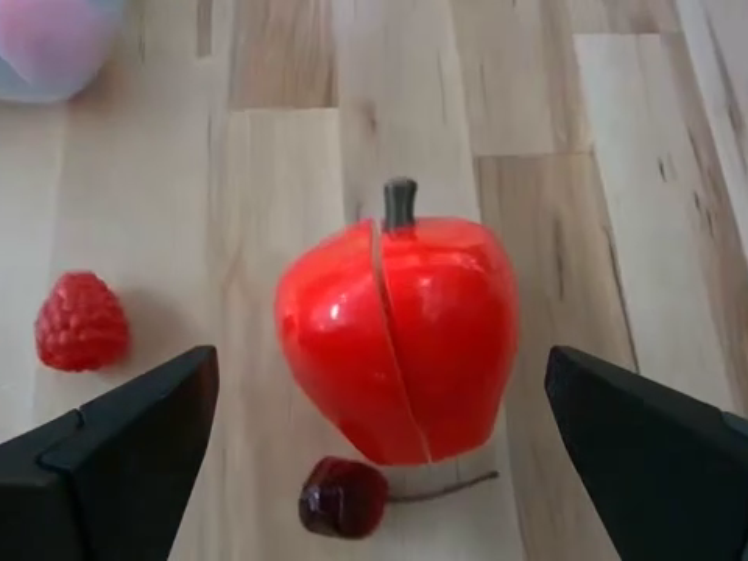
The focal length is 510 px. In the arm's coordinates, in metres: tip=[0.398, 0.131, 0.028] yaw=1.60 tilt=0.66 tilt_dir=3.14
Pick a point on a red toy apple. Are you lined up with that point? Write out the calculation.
Red toy apple: pixel (401, 343)
Spot straight below the gripper: (394, 372)
Offset right in the image ~ 0.001 m
Offset up in the image ~ 0.004 m
Image right, in the arm's axes = (cos(yaw), sin(yaw)) = (cos(1.60), sin(1.60)) = (-0.029, 1.000)
Image up, in the arm's axes = (-sin(yaw), cos(yaw)) = (-1.000, -0.029)
Move = offset right * image right + offset up * image up = 0.001 * (-0.029, 1.000) + 0.004 * (-1.000, -0.029) = (-0.004, 0.001) m
New position = tip + move = (0.398, 0.131) + (-0.004, 0.001) = (0.394, 0.132) m
Distance to move = sqrt((-0.004)**2 + 0.001**2) = 0.004 m
Lined up (within 0.02 m)? 0.004 < 0.02, so yes
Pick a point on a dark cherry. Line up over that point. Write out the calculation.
Dark cherry: pixel (345, 497)
Spot straight below the gripper: (394, 372)
Offset right in the image ~ -0.010 m
Offset up in the image ~ -0.028 m
Image right, in the arm's axes = (cos(yaw), sin(yaw)) = (cos(1.60), sin(1.60)) = (-0.029, 1.000)
Image up, in the arm's axes = (-sin(yaw), cos(yaw)) = (-1.000, -0.029)
Move = offset right * image right + offset up * image up = -0.010 * (-0.029, 1.000) + (-0.028) * (-1.000, -0.029) = (0.028, -0.009) m
New position = tip + move = (0.398, 0.131) + (0.028, -0.009) = (0.426, 0.122) m
Distance to move = sqrt(0.028**2 + (-0.009)**2) = 0.029 m
Lined up to begin with (within 0.02 m)? 0.029 >= 0.02, so no
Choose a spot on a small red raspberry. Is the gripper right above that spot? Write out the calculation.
Small red raspberry: pixel (81, 321)
Spot straight below the gripper: (394, 372)
Offset right in the image ~ -0.078 m
Offset up in the image ~ 0.015 m
Image right, in the arm's axes = (cos(yaw), sin(yaw)) = (cos(1.60), sin(1.60)) = (-0.029, 1.000)
Image up, in the arm's axes = (-sin(yaw), cos(yaw)) = (-1.000, -0.029)
Move = offset right * image right + offset up * image up = -0.078 * (-0.029, 1.000) + 0.015 * (-1.000, -0.029) = (-0.013, -0.078) m
New position = tip + move = (0.398, 0.131) + (-0.013, -0.078) = (0.385, 0.053) m
Distance to move = sqrt((-0.013)**2 + (-0.078)**2) = 0.079 m
Lined up (within 0.02 m)? 0.079 >= 0.02, so no
